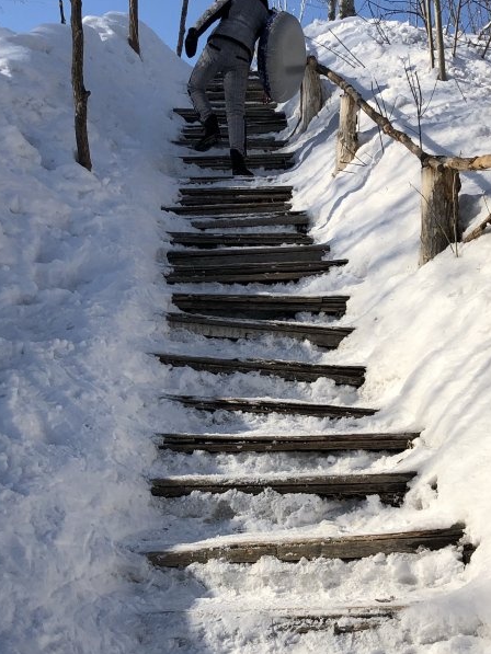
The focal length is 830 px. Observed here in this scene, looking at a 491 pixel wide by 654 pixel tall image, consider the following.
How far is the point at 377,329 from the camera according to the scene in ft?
14.9

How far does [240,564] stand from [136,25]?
385 inches

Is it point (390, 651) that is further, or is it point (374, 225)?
point (374, 225)

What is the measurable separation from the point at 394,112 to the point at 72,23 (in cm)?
271

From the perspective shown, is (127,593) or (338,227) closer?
(127,593)

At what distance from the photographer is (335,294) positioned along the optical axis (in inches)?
202

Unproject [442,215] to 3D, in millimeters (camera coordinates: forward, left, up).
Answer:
(4570, -1040, 592)

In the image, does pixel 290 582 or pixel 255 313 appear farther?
pixel 255 313

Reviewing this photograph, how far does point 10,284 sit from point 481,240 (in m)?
2.42

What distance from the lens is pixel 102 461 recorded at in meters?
3.19

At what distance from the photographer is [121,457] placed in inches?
130

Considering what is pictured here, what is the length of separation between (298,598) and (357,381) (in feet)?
5.51

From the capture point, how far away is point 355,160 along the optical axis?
6.58 meters

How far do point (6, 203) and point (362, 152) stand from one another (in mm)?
2913

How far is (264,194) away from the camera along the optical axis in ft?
22.9

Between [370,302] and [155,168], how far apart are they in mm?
3223

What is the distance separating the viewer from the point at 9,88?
6635mm

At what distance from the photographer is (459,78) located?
25.9ft

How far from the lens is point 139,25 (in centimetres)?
1207

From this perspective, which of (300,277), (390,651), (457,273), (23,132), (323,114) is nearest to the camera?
(390,651)

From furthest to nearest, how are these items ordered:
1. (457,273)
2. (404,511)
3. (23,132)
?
(23,132), (457,273), (404,511)

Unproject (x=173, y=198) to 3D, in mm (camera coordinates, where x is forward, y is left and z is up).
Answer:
(6873, 602, 1055)

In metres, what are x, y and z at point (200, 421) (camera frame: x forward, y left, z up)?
(3.83, 0.21, -0.44)
